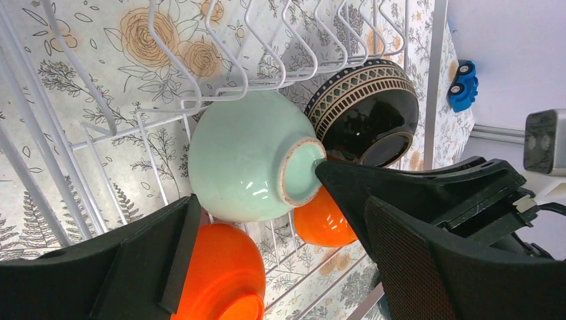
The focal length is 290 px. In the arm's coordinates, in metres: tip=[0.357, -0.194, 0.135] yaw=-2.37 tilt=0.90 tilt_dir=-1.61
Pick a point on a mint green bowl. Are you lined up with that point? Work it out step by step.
Mint green bowl: at (256, 153)
Where the gripper would land if lowered straight down: (212, 167)
Gap right in the picture ≈ 0.020 m
Gap up in the picture ≈ 0.011 m
Picture right, in the arm's axes = (cos(yaw), sin(yaw)) = (cos(-2.37), sin(-2.37)) = (-0.717, -0.697)
Picture up, in the arm's axes = (-sin(yaw), cos(yaw)) = (0.697, -0.717)
Move = gap right * picture right + gap up * picture up = 0.020 * (-0.717, -0.697) + 0.011 * (0.697, -0.717) = (-0.007, -0.022) m
New position = tip + move = (0.357, -0.194) + (-0.007, -0.022) = (0.350, -0.216) m
Length of the move = sqrt((-0.007)^2 + (-0.022)^2) = 0.023 m
Lined up (within 0.02 m)? 0.023 >= 0.02, so no
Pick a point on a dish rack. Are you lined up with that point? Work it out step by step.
Dish rack: at (18, 73)
Where the gripper would land if lowered straight down: (212, 167)
Gap right in the picture ≈ -0.089 m
Gap up in the picture ≈ 0.062 m
Picture right, in the arm's axes = (cos(yaw), sin(yaw)) = (cos(-2.37), sin(-2.37)) = (-0.717, -0.697)
Picture up, in the arm's axes = (-sin(yaw), cos(yaw)) = (0.697, -0.717)
Move = gap right * picture right + gap up * picture up = -0.089 * (-0.717, -0.697) + 0.062 * (0.697, -0.717) = (0.107, 0.018) m
New position = tip + move = (0.357, -0.194) + (0.107, 0.018) = (0.464, -0.176) m
Length of the move = sqrt(0.107^2 + 0.018^2) = 0.109 m
Lined up (within 0.02 m)? 0.109 >= 0.02, so no
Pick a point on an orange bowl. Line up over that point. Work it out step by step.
Orange bowl: at (323, 228)
Where the gripper would land if lowered straight down: (212, 167)
Gap right in the picture ≈ 0.112 m
Gap up in the picture ≈ -0.086 m
Picture right, in the arm's axes = (cos(yaw), sin(yaw)) = (cos(-2.37), sin(-2.37)) = (-0.717, -0.697)
Picture up, in the arm's axes = (-sin(yaw), cos(yaw)) = (0.697, -0.717)
Move = gap right * picture right + gap up * picture up = 0.112 * (-0.717, -0.697) + (-0.086) * (0.697, -0.717) = (-0.140, -0.016) m
New position = tip + move = (0.357, -0.194) + (-0.140, -0.016) = (0.217, -0.210) m
Length of the move = sqrt((-0.140)^2 + (-0.016)^2) = 0.141 m
Lined up already (within 0.02 m)? 0.141 >= 0.02, so no
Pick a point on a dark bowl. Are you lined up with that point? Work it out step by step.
Dark bowl: at (362, 107)
Where the gripper would land if lowered straight down: (212, 167)
Gap right in the picture ≈ 0.114 m
Gap up in the picture ≈ 0.037 m
Picture right, in the arm's axes = (cos(yaw), sin(yaw)) = (cos(-2.37), sin(-2.37)) = (-0.717, -0.697)
Picture up, in the arm's axes = (-sin(yaw), cos(yaw)) = (0.697, -0.717)
Move = gap right * picture right + gap up * picture up = 0.114 * (-0.717, -0.697) + 0.037 * (0.697, -0.717) = (-0.056, -0.106) m
New position = tip + move = (0.357, -0.194) + (-0.056, -0.106) = (0.301, -0.300) m
Length of the move = sqrt((-0.056)^2 + (-0.106)^2) = 0.120 m
Lined up (within 0.02 m)? 0.120 >= 0.02, so no
